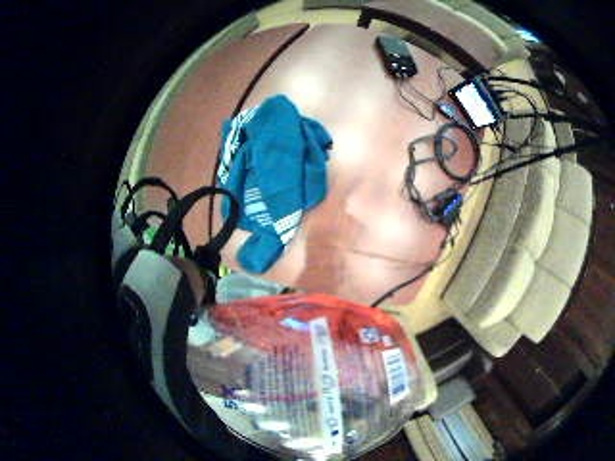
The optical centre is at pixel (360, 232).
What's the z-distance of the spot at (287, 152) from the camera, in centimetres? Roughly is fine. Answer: 25 centimetres
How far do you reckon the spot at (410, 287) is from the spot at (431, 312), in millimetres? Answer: 758 millimetres
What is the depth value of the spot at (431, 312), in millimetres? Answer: 912 millimetres
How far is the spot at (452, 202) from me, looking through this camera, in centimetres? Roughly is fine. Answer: 32 centimetres
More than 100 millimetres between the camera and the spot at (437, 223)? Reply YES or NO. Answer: YES
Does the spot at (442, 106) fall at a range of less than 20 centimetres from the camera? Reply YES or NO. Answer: NO
